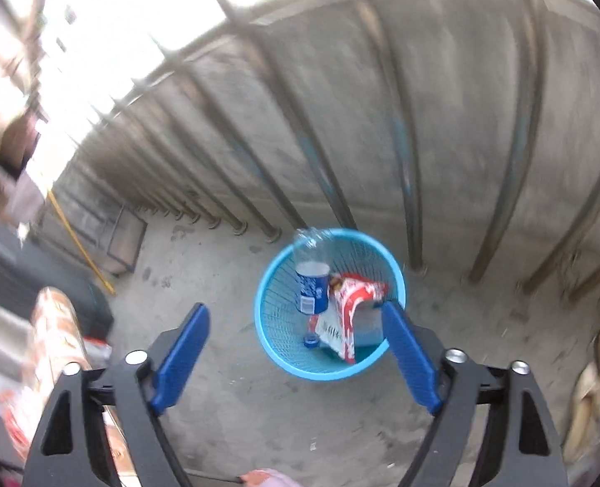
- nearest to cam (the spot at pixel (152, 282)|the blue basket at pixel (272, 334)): the blue basket at pixel (272, 334)
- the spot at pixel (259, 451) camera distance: 469 millimeters
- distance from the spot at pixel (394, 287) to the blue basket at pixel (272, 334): 213 millimeters
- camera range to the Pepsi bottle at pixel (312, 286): 402 millimeters
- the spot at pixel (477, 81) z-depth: 252 millimeters
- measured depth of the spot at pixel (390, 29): 170 millimeters
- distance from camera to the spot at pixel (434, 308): 495 millimeters
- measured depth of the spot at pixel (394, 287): 372 millimeters
